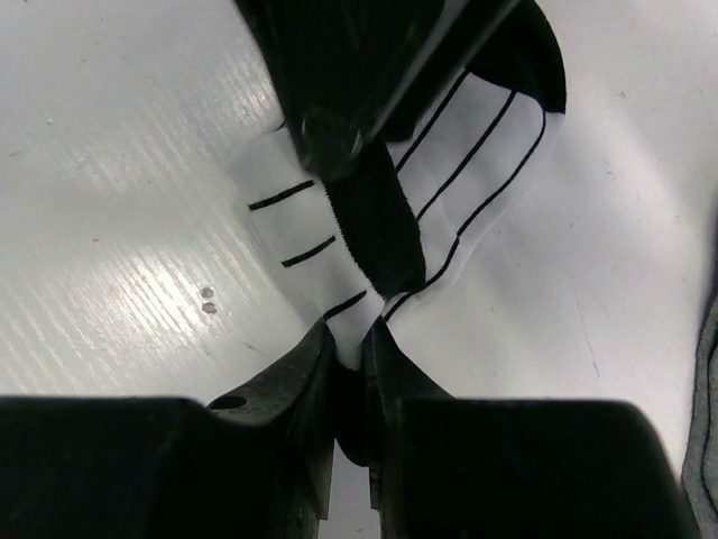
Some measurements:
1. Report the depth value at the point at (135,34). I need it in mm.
Roughly 152mm.
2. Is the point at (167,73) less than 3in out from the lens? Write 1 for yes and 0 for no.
0
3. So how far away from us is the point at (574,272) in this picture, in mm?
I'd say 171mm.
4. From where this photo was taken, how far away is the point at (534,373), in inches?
Estimated at 6.6in.
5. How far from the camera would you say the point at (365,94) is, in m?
I'd estimate 0.087m.
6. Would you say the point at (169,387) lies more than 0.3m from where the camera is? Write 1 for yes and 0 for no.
0
